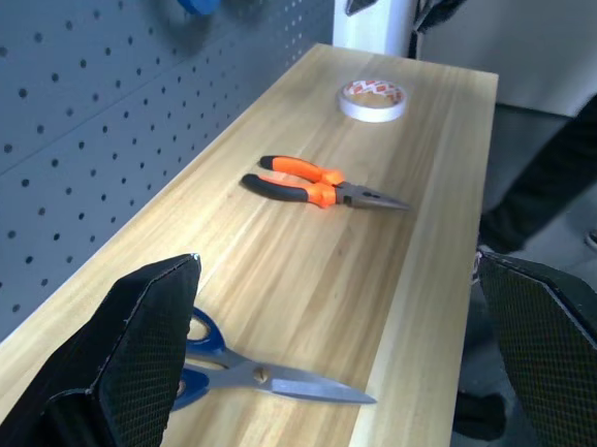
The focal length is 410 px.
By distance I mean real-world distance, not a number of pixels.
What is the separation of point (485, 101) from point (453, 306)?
1.130 ft

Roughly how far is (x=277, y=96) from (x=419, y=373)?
15.29 inches

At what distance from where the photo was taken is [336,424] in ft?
0.772

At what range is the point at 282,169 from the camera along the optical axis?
0.409 m

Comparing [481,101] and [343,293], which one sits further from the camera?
[481,101]

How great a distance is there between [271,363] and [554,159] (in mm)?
894

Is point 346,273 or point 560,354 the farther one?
point 346,273

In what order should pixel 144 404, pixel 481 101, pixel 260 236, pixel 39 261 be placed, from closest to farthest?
pixel 144 404, pixel 39 261, pixel 260 236, pixel 481 101

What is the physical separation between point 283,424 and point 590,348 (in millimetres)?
206

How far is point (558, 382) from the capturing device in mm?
70

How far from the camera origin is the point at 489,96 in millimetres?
537

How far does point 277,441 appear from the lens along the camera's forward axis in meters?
0.229

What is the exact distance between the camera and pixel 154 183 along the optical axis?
1.240 ft

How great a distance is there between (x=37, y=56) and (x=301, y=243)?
0.219 meters

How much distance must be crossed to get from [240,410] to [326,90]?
16.70 inches

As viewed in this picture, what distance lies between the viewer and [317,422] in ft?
0.775

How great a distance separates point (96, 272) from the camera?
31.6cm

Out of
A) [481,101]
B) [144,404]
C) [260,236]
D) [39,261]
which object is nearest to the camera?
[144,404]

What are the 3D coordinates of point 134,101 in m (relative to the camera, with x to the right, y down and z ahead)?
(-0.132, -0.098, 0.328)

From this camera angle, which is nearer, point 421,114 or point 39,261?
point 39,261

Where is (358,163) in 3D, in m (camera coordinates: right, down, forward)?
(0.062, -0.062, 0.423)

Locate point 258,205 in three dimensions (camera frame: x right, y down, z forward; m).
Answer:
(-0.036, -0.016, 0.373)

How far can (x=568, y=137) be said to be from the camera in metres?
0.877
